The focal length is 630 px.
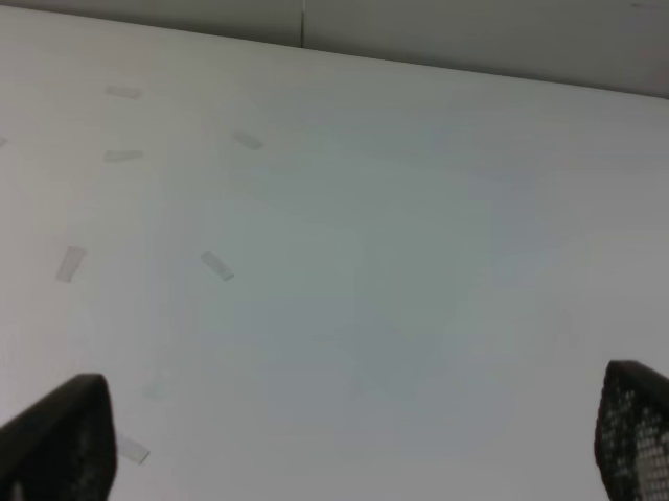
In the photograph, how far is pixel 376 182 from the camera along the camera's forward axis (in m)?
0.535

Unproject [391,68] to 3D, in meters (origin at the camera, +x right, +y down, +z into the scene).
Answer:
(0.055, -0.187, 0.652)

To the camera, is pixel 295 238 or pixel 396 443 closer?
pixel 396 443

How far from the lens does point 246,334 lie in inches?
16.44

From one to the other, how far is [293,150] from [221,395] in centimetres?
24.0

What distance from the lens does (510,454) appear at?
1.254ft

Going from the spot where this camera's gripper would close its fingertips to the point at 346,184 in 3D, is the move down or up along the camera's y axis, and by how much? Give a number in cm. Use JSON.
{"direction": "up", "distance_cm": 8.6}

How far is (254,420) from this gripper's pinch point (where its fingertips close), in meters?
0.273

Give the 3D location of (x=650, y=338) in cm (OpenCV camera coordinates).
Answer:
(22.0, 6.2, 45.2)

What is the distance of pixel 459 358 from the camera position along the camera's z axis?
42.4 centimetres

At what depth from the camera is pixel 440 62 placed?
26.37 inches

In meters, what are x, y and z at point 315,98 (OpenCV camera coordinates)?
(-0.021, -0.145, 0.604)

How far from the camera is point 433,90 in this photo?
63.4cm

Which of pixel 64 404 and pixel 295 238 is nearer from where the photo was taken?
pixel 64 404

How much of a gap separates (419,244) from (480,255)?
0.047m

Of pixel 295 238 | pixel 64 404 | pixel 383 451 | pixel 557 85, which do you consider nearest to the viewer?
pixel 64 404

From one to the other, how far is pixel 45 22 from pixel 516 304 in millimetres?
528

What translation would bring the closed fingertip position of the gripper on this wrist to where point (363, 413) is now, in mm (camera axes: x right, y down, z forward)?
(14, 70, 271)

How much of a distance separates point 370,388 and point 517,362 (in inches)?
4.07

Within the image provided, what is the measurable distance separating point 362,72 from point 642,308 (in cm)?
34.3

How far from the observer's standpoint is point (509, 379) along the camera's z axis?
1.372ft

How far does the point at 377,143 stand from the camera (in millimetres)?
569

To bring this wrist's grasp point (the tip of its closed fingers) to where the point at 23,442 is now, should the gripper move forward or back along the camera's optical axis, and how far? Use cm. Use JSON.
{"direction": "back", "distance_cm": 2.5}

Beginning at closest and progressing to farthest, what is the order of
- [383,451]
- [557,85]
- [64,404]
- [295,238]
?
[64,404]
[383,451]
[295,238]
[557,85]

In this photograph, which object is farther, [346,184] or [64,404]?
[346,184]

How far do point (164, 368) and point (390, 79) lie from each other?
1.245 ft

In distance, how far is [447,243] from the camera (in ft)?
1.626
